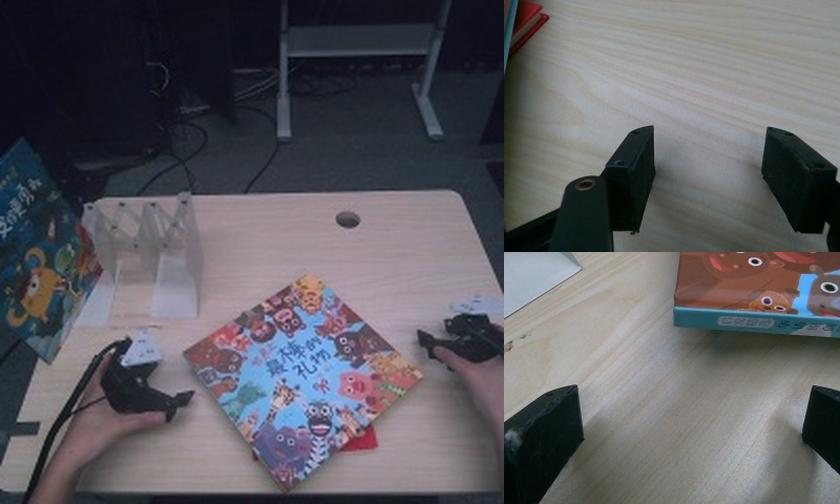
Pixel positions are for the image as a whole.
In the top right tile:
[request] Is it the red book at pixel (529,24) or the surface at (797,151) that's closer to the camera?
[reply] the surface at (797,151)
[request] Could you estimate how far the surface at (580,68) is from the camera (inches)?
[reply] 5.7 in
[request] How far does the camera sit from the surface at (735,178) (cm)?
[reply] 10.4 cm
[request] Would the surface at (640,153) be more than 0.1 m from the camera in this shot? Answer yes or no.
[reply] no
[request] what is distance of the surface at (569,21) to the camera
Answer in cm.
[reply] 16.9 cm
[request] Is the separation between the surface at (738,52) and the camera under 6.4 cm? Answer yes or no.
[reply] no
